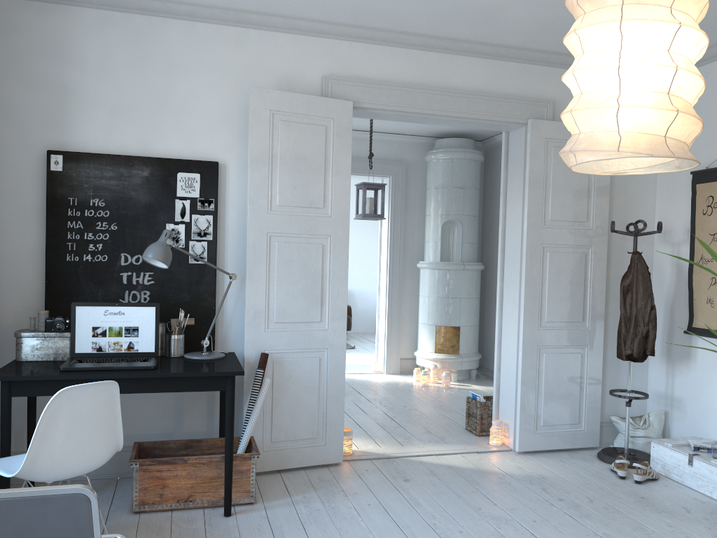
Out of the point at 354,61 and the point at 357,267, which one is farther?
the point at 357,267

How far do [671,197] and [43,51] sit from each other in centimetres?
427

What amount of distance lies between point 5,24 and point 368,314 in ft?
28.0

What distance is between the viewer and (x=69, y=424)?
2.45 metres

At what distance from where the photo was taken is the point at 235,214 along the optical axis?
3861 millimetres

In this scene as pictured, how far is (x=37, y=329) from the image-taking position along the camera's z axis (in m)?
3.32

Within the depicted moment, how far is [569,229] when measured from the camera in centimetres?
441

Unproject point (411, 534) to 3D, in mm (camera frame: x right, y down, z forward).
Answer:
(260, 1245, 3048)

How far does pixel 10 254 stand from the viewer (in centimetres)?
353

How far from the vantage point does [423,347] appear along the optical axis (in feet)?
23.3

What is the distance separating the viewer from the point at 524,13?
3667 mm

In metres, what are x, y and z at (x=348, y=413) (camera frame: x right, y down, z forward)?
(-0.09, 1.16, 5.41)

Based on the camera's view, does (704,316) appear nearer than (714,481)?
No

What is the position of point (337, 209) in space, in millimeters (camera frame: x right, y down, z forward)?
(-131, -449, 3947)

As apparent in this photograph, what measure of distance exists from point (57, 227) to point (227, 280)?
3.30 ft

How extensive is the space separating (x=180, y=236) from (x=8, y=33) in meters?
1.45

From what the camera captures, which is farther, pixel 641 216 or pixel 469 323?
pixel 469 323

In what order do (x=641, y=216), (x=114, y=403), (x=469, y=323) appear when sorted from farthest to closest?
(x=469, y=323) > (x=641, y=216) > (x=114, y=403)

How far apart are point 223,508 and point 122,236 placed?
1.65 meters

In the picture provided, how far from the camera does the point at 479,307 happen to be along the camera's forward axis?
7.13 metres

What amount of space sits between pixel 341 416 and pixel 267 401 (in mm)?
513

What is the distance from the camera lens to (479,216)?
25.0 ft

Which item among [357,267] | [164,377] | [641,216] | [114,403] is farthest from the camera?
[357,267]
